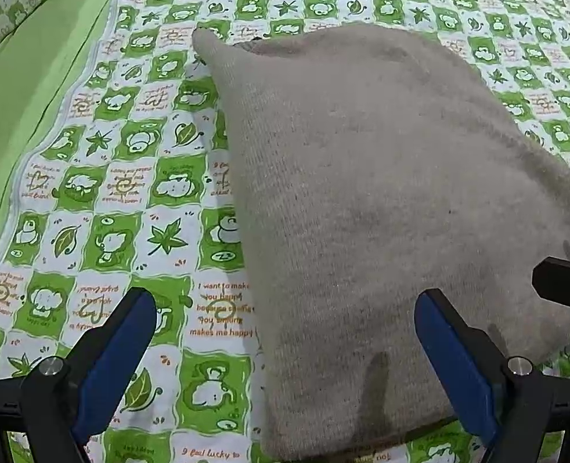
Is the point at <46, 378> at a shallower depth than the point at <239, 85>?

yes

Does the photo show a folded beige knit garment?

yes

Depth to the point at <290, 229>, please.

The depth is 6.3 in.

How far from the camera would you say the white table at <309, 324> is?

I can't see the white table here.

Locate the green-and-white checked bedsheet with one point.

<130, 162>

